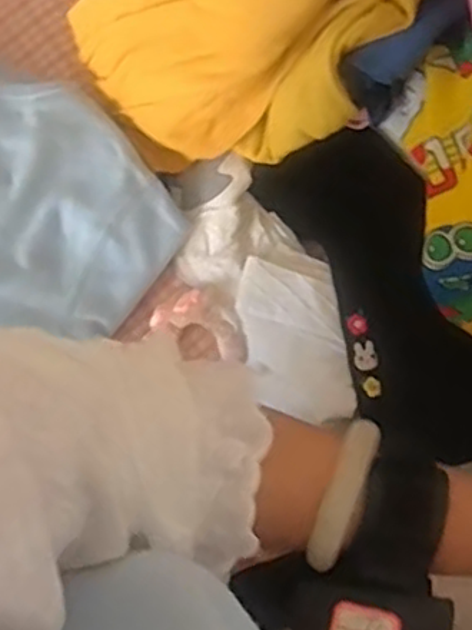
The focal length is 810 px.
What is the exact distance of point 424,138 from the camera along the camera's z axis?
441 mm

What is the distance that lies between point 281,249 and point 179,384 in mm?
202

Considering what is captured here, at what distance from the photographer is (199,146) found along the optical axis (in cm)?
52.0

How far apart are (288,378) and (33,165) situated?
0.206 meters

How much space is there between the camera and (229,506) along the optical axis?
13.53 inches

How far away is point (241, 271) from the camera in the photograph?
53.1 centimetres

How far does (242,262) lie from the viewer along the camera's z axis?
533 millimetres

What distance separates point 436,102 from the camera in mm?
431

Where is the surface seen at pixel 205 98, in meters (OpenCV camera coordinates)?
(-0.018, -0.131, 0.486)

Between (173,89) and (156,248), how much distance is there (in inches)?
3.95

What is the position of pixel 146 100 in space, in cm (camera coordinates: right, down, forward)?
(-5.5, -13.5, 50.9)

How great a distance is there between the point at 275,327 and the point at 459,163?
0.161 metres

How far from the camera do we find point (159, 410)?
342mm

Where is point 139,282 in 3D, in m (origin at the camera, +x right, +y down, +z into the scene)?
(-0.060, -0.022, 0.529)

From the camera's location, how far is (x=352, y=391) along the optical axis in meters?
0.486

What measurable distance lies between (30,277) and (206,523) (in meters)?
0.237

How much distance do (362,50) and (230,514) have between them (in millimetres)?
245

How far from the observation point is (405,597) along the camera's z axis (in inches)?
14.05
